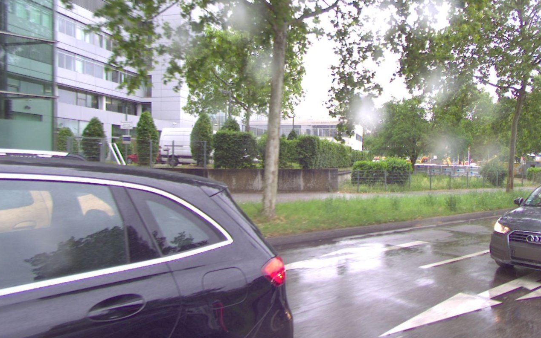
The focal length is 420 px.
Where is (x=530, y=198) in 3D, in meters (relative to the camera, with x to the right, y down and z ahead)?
(4.33, 0.47, 6.75)

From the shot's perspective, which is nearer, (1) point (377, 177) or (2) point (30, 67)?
(2) point (30, 67)

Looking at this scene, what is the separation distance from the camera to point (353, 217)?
36.7ft

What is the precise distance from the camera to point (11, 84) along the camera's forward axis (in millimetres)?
15358

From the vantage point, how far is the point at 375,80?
1446 centimetres

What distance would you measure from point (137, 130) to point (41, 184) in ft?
69.8

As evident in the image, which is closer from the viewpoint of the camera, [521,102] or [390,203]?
[390,203]

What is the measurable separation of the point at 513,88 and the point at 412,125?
16.4 metres

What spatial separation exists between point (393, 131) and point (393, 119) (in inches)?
54.7

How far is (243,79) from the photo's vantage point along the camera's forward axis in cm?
1373

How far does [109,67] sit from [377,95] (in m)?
8.65

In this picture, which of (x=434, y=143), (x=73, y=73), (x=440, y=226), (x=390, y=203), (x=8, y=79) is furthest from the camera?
(x=73, y=73)

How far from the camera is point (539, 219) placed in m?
5.68

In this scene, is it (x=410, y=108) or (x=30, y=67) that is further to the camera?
(x=410, y=108)

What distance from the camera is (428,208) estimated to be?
13583mm

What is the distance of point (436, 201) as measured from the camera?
1508 cm

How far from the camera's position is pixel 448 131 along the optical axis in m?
39.0

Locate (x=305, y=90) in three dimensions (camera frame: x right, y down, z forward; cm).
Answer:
(330, -689, 3857)

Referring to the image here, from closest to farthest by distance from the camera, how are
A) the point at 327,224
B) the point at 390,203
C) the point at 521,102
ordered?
the point at 327,224 < the point at 390,203 < the point at 521,102

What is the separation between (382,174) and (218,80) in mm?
16057

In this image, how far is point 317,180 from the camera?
78.6 feet

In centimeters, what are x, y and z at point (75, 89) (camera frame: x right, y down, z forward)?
(-2264, -893, 5122)

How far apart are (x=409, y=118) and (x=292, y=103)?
11521 millimetres
